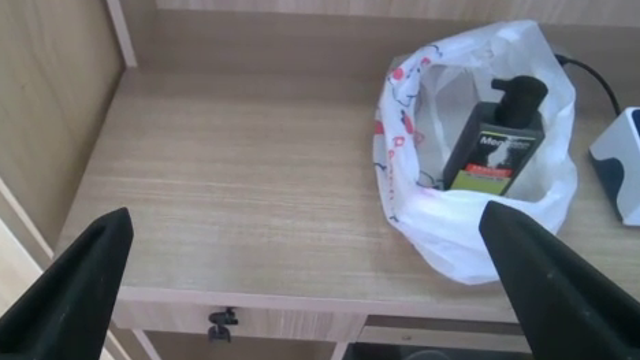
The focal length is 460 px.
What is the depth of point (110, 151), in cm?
51.2
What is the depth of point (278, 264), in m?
0.432
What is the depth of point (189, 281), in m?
0.422
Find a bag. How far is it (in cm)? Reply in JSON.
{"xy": [436, 82], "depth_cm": 55.5}
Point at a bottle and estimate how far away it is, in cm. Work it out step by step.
Position in the image: (503, 133)
Opposite edges: (468, 120), (530, 156)
Apparent size = sqrt((530 - 468)**2 + (156 - 120)**2) = 72 px
Actual size ~ 6.6 cm
Distance from the camera = focal length * actual size / apparent size = 460 * 6.6 / 72 = 42.2 cm
